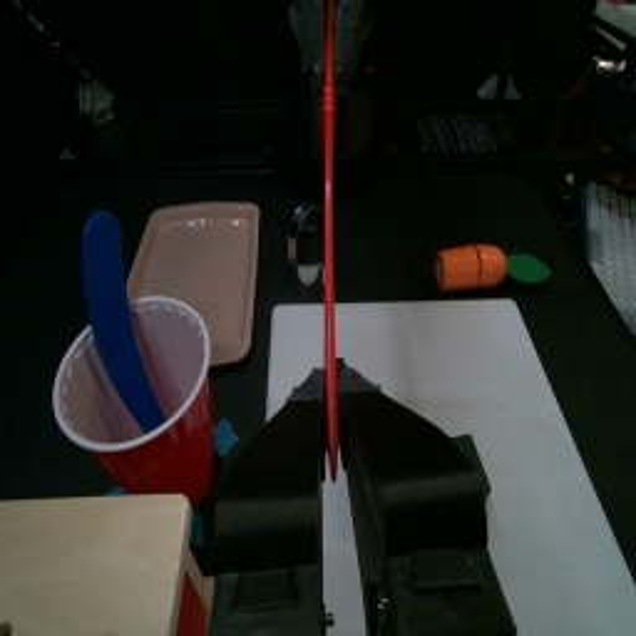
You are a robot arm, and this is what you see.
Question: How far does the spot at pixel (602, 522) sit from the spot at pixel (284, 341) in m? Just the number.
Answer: 0.271

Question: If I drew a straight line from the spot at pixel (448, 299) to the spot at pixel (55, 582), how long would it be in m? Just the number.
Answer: 0.355

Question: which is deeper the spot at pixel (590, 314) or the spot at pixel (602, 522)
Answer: spot at pixel (590, 314)

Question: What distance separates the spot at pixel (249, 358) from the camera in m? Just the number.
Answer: 0.358

